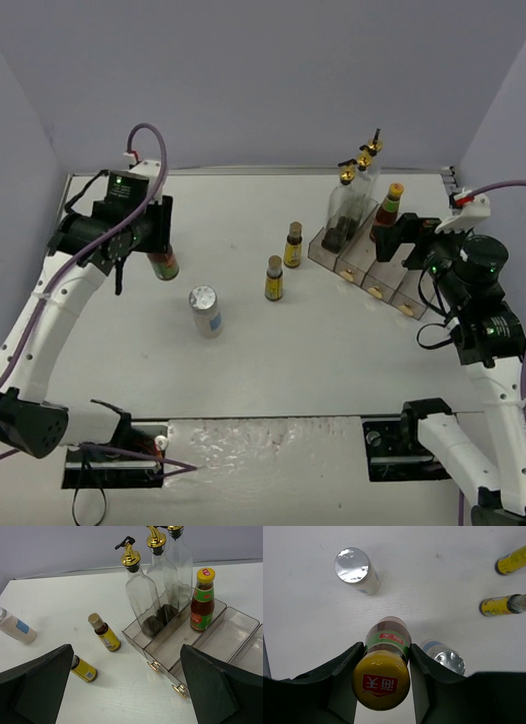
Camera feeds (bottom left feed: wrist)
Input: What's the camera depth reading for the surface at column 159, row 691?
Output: 436 mm
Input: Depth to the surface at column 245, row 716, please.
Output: 68 mm
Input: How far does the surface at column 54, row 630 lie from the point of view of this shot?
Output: 622 mm
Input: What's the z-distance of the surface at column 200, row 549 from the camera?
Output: 599 mm
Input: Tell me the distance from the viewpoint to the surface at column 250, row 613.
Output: 482 mm
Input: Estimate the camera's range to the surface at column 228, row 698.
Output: 79 mm
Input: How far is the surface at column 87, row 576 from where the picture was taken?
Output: 733 mm
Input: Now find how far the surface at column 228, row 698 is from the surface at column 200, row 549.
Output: 621 mm
